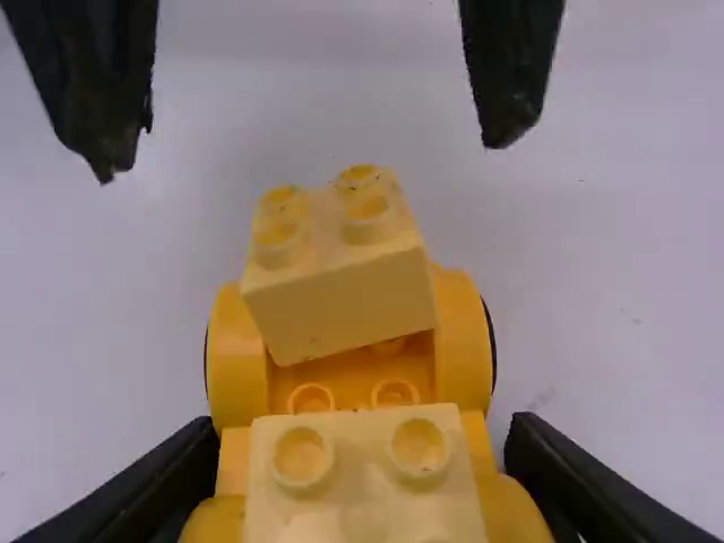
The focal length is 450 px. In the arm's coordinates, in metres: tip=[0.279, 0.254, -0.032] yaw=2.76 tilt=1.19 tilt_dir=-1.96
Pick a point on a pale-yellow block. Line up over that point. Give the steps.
Pale-yellow block: pixel (341, 284)
Going straight down, the gripper lands at: (366, 439)
Offset right in the image: about -0.004 m
Offset up in the image: about 0.011 m
Image right, in the arm's axes = (cos(yaw), sin(yaw)) = (cos(2.76), sin(2.76)) = (-0.928, 0.372)
Image up, in the arm's axes = (-sin(yaw), cos(yaw)) = (-0.372, -0.928)
Move = offset right * image right + offset up * image up = -0.004 * (-0.928, 0.372) + 0.011 * (-0.372, -0.928) = (0.000, -0.012) m
Goal = tip + move = (0.279, 0.254) + (0.000, -0.012) = (0.279, 0.242) m
Length of the move = sqrt(0.000^2 + (-0.012)^2) = 0.012 m
Lined up to begin with (within 0.02 m)? 0.012 < 0.02, so yes
